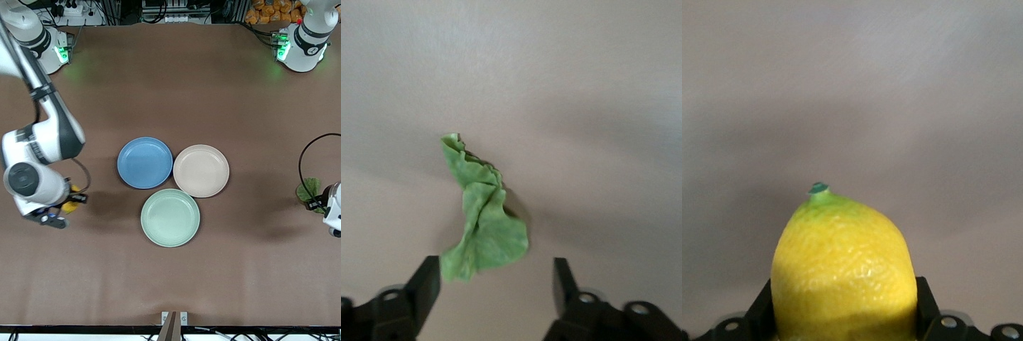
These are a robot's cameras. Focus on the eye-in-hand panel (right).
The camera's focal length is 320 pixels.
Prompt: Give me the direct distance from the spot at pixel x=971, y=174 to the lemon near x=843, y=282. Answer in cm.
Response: 16.9 centimeters

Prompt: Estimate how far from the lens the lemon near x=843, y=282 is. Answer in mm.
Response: 119 millimeters

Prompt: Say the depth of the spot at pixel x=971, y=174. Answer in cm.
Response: 25.1 centimeters

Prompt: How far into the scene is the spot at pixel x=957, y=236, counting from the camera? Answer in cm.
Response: 26.4 centimeters

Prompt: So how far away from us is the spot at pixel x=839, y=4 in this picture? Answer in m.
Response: 0.216 meters

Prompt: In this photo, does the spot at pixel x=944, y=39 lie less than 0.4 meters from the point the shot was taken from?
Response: yes

